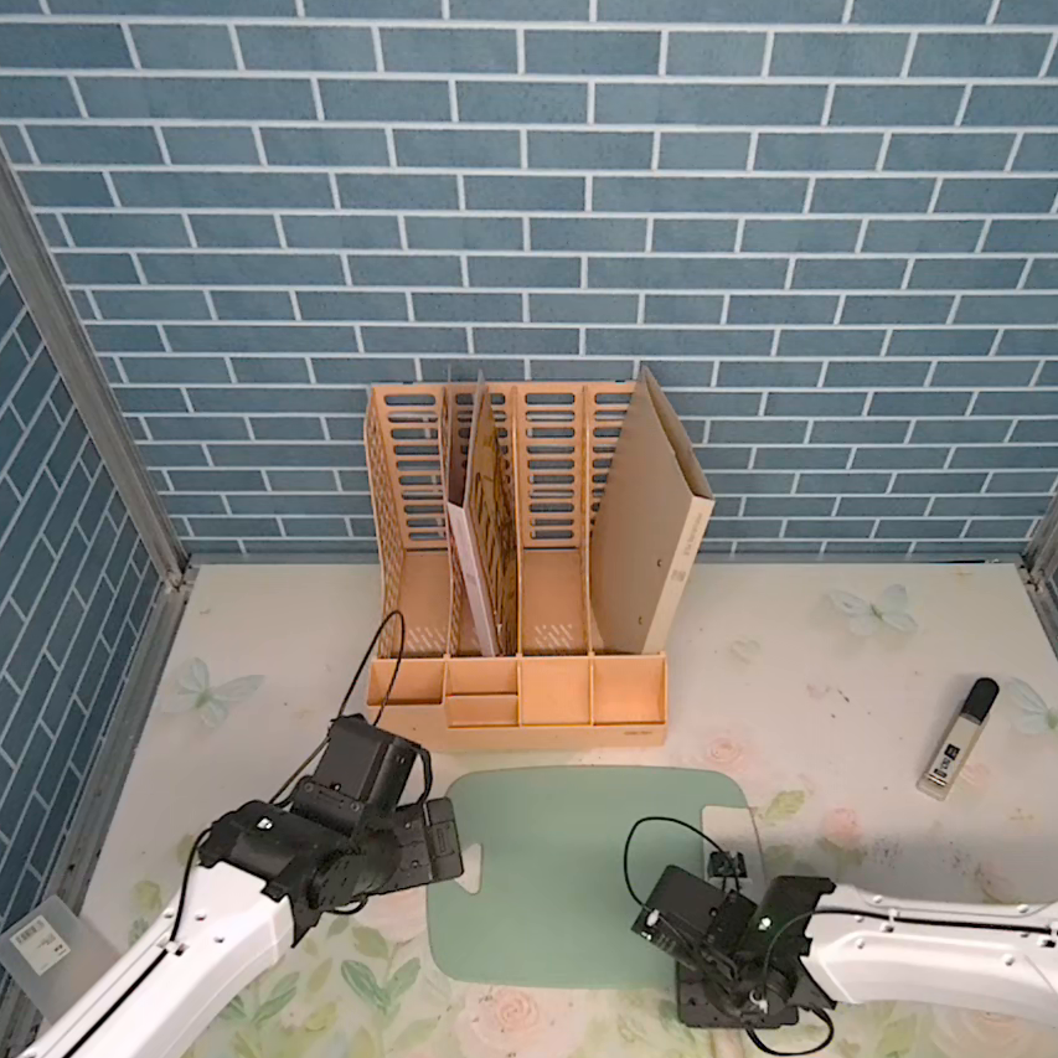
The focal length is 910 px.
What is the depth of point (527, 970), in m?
0.878
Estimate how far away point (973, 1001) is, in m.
0.532
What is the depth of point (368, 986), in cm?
87.2
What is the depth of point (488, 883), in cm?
94.2
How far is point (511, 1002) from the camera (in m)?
0.862
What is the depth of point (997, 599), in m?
1.214
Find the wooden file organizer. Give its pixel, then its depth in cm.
(483, 546), 92.4 cm
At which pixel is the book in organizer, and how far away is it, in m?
(480, 529), 0.911 m
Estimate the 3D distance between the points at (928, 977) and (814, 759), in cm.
50.6
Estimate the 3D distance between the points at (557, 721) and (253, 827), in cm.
48.7
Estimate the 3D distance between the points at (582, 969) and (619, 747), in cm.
25.2
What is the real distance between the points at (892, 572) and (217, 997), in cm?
100.5
